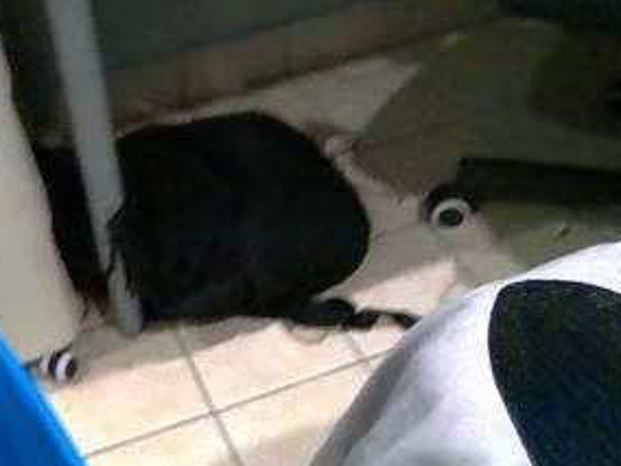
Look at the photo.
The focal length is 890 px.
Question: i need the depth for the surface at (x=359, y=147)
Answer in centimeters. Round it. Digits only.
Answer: 125

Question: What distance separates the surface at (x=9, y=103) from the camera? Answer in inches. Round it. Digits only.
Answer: 32

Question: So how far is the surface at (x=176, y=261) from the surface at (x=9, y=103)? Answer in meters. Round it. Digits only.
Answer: 0.27

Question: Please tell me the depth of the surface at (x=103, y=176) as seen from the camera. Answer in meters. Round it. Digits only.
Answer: 0.88

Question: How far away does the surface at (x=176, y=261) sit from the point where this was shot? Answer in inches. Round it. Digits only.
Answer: 39

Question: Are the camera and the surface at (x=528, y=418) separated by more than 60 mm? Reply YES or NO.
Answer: YES.

